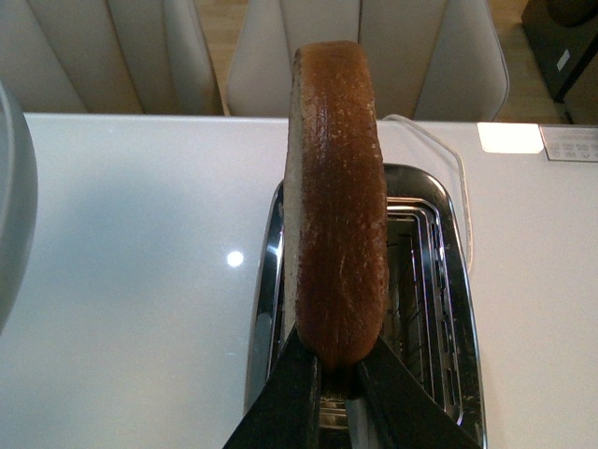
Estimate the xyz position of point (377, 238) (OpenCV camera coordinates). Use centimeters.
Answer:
(1.6, 0.2, 7.6)

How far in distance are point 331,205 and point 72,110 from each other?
0.956 m

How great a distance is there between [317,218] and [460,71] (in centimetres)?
70.2

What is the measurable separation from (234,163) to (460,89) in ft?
1.405

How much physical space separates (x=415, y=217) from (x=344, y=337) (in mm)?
246

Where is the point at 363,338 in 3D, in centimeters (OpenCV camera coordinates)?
(1.3, 2.2, 7.5)

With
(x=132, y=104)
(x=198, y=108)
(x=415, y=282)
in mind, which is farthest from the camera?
(x=132, y=104)

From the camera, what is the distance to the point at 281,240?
294 mm

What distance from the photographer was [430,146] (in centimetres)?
58.3

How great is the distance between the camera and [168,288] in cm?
48.7

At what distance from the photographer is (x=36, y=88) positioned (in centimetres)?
76.9

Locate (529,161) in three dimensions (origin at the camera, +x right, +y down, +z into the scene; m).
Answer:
(0.350, -0.102, 0.560)

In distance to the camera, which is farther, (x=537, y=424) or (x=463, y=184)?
(x=463, y=184)

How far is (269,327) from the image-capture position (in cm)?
25.8

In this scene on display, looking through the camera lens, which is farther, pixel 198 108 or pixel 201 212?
pixel 198 108

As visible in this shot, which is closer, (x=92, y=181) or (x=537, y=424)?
(x=537, y=424)

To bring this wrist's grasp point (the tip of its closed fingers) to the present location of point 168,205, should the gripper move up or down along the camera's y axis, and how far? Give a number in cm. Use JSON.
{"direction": "up", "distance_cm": 5.7}

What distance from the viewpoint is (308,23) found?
2.199 feet

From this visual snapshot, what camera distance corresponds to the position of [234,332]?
1.487 feet

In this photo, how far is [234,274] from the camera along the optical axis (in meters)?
0.492

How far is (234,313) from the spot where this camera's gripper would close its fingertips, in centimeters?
38.5

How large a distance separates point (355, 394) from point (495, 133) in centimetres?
62.2

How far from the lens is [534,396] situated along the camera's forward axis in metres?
0.402

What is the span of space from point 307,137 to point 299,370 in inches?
1.94

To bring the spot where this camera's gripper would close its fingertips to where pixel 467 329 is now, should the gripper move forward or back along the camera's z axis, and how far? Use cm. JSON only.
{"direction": "forward", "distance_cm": 15.2}

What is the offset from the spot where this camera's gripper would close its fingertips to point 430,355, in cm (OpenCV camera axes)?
(8.0, 6.2, 14.7)

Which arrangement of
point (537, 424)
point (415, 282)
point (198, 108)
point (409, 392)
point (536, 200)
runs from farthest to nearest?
1. point (198, 108)
2. point (536, 200)
3. point (537, 424)
4. point (415, 282)
5. point (409, 392)
